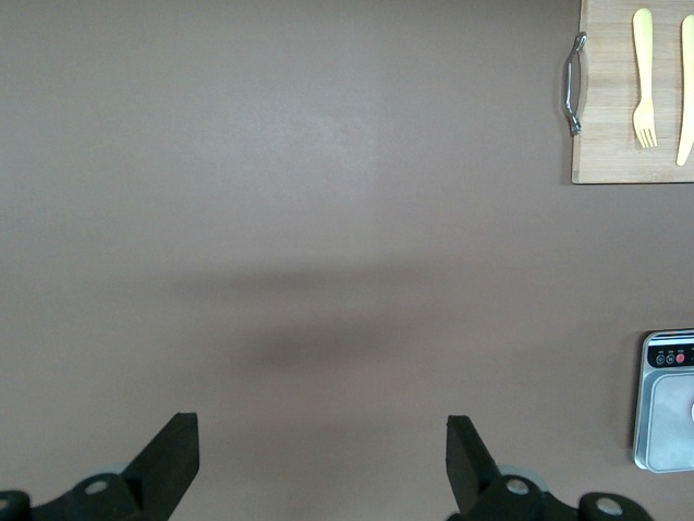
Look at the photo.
In the actual world, point column 190, row 389 is how far from point column 40, row 289? No need to be exact. Reply in plain English.
The distance separating point column 190, row 389 and point column 40, row 289 is roughly 209 mm.
Work out how far point column 561, row 168 is from point column 435, row 306. No need to be exact. Reply in plain English.
The actual distance between point column 561, row 168 and point column 435, row 306 is close to 235 mm.
Less than 600 mm from the camera: is that where point column 431, row 63 is?
yep
how far away is point column 40, row 289 from the camera in this shot
No need to be exact. Reply in plain English.
Along the camera's viewing axis, point column 40, row 289 is 491 mm out.
